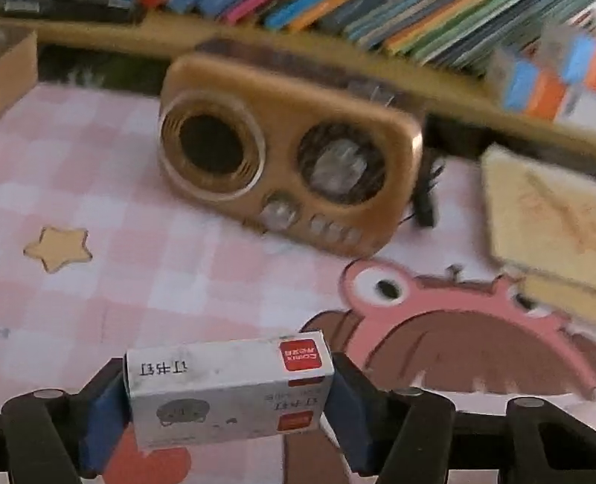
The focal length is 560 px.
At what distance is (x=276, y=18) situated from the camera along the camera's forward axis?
1.502 feet

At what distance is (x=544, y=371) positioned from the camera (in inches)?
10.45

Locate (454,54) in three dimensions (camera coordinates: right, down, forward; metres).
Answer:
(0.144, -0.166, 0.466)

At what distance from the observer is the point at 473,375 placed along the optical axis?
0.26 meters

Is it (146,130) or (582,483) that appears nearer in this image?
(582,483)

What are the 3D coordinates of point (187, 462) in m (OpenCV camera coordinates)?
(-0.039, 0.083, 0.193)

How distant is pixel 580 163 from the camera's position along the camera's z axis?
450 mm

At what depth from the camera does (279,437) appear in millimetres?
210

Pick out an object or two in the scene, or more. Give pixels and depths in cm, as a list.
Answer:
- small box [231, 394]: 12.0 cm
- pink mat [97, 197]: 30.0 cm
- radio [290, 175]: 27.9 cm

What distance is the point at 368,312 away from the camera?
0.900ft

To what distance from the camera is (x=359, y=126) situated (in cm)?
25.9

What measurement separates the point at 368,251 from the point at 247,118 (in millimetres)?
95

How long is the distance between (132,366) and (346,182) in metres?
0.18

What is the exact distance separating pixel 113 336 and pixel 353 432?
0.15 m

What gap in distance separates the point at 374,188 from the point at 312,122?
0.04 meters

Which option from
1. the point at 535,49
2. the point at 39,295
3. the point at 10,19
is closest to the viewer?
the point at 39,295

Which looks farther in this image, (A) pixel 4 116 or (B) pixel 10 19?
(B) pixel 10 19

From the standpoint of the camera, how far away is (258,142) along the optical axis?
270 mm
